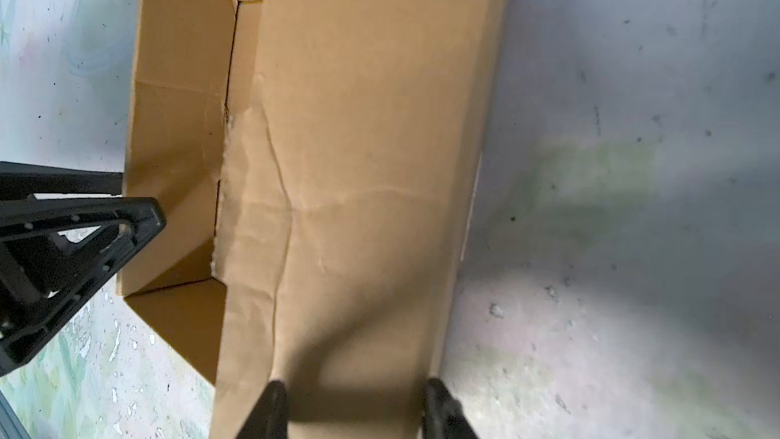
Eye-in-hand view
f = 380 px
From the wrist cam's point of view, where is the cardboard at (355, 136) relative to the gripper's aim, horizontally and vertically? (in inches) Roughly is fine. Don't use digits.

right by zero inches, up by two inches

